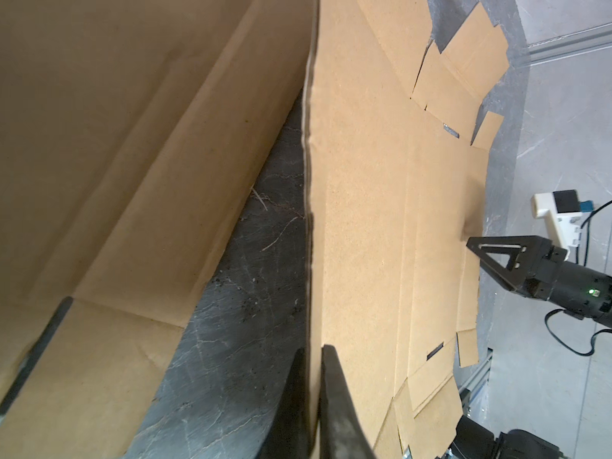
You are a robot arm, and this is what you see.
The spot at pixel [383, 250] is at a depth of 8.1 in.
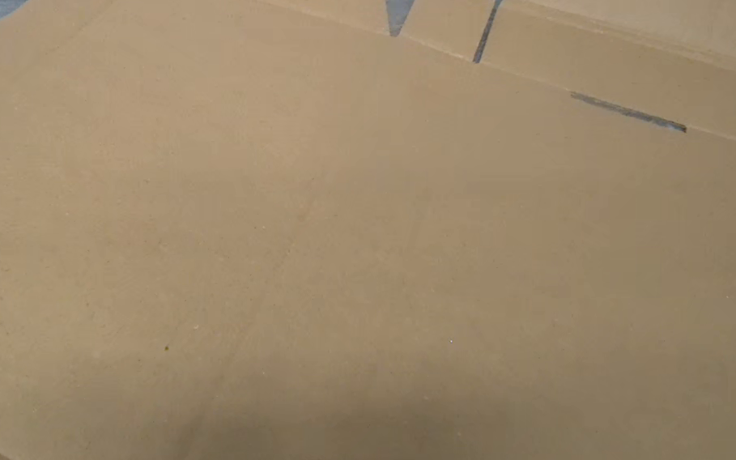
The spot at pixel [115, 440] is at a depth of 6.5 in.
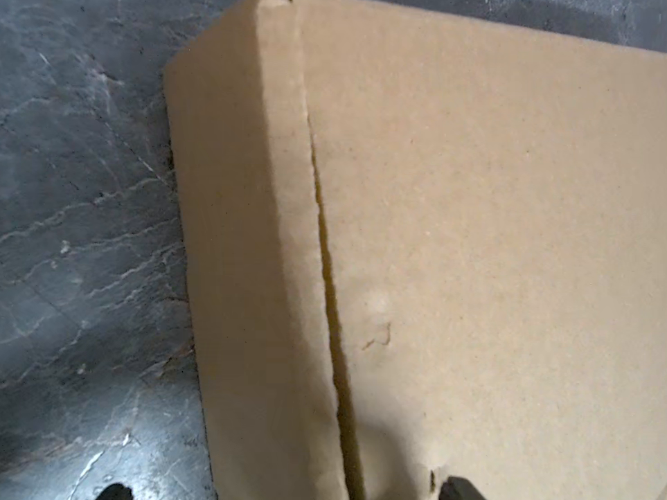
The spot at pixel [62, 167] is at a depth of 4.0 in.
